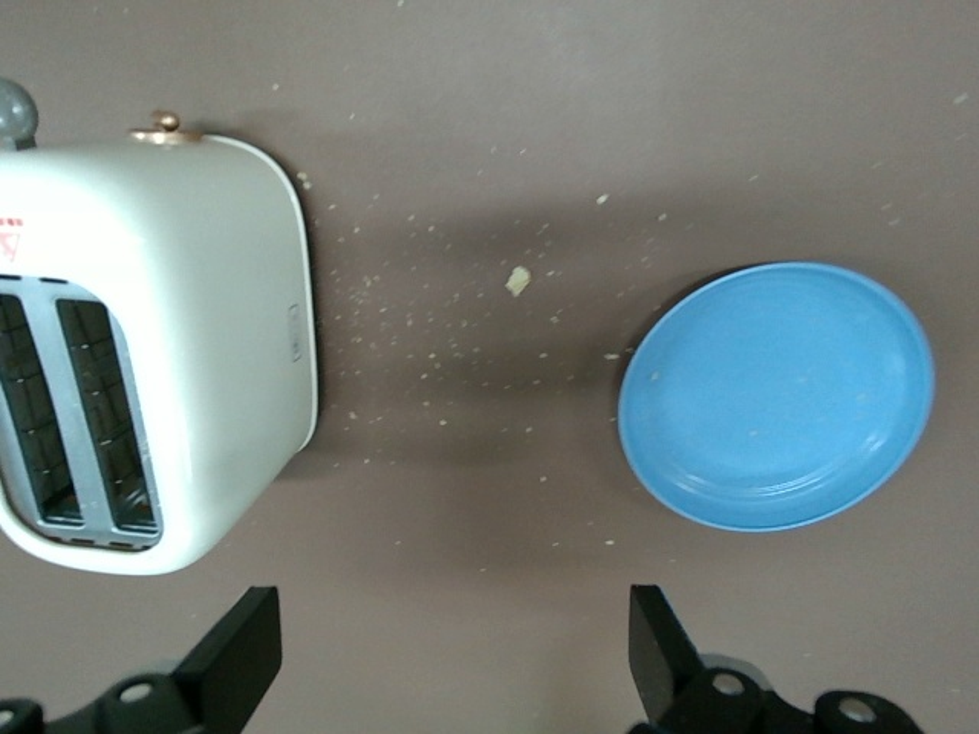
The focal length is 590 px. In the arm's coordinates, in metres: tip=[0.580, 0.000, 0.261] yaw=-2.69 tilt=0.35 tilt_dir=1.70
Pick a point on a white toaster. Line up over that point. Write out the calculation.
White toaster: pixel (155, 352)
Where the gripper would land: (523, 304)
Error right in the picture ≈ -0.157 m
Error up in the picture ≈ 0.025 m (as if seen from straight overhead; perspective puts the point's pixel below the landing spot)
Picture right, in the arm's axes = (cos(yaw), sin(yaw)) = (cos(-2.69), sin(-2.69)) = (-0.900, -0.436)
Picture up, in the arm's axes = (-sin(yaw), cos(yaw)) = (0.436, -0.900)
Move = error right × picture right + error up × picture up = -0.157 × (-0.900, -0.436) + 0.025 × (0.436, -0.900) = (0.152, 0.046) m
Target = tip + move = (0.580, 0.000) + (0.152, 0.046) = (0.732, 0.046) m
Length of the move = √(0.152² + 0.046²) = 0.159 m
Lined up to begin with (within 0.02 m)? 0.159 ≥ 0.02, so no
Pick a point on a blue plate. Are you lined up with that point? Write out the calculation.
Blue plate: pixel (777, 395)
Where the gripper would land: (523, 304)
Error right in the picture ≈ 0.176 m
Error up in the picture ≈ -0.060 m
Picture right, in the arm's axes = (cos(yaw), sin(yaw)) = (cos(-2.69), sin(-2.69)) = (-0.900, -0.436)
Picture up, in the arm's axes = (-sin(yaw), cos(yaw)) = (0.436, -0.900)
Move = error right × picture right + error up × picture up = 0.176 × (-0.900, -0.436) + (-0.060) × (0.436, -0.900) = (-0.185, -0.023) m
Target = tip + move = (0.580, 0.000) + (-0.185, -0.023) = (0.395, -0.023) m
Length of the move = √((-0.185)² + (-0.023)²) = 0.186 m
Lined up (within 0.02 m)? 0.186 ≥ 0.02, so no
